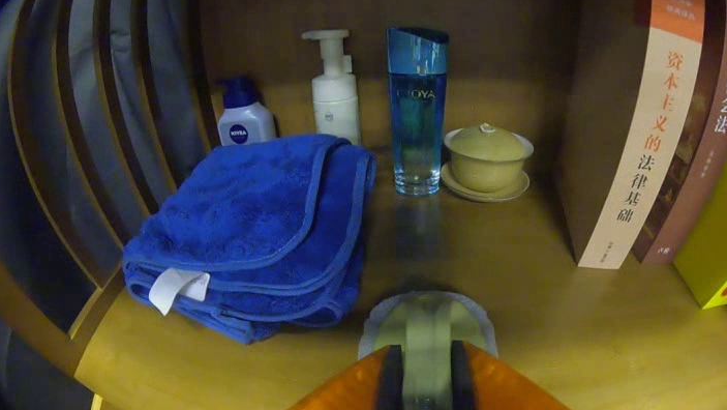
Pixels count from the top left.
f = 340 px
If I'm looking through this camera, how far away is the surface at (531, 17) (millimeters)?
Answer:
About 266 mm from the camera.
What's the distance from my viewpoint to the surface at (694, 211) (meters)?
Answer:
Its depth is about 0.173 m.
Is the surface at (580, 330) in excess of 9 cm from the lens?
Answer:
Yes
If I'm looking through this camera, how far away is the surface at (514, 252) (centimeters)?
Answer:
Its depth is about 25.8 cm.
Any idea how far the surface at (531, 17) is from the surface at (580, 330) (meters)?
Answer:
0.336 m or so.
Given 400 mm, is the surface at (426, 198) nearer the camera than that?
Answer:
Yes
